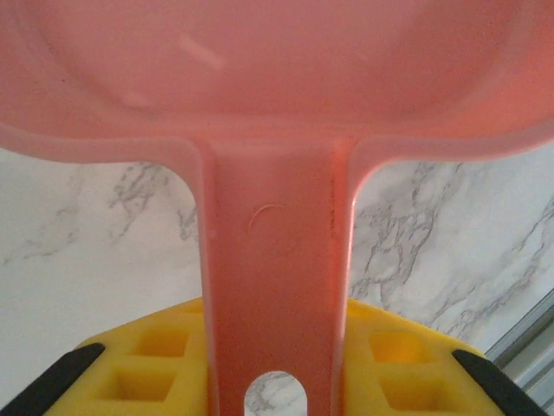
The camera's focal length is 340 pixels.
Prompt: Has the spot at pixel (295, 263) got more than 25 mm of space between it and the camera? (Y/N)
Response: Y

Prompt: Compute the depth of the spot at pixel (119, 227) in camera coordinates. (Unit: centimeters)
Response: approximately 13.7 cm

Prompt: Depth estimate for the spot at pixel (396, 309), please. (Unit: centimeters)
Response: approximately 17.7 cm

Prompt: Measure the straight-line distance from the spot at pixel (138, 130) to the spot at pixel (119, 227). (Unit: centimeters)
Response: approximately 6.6 cm

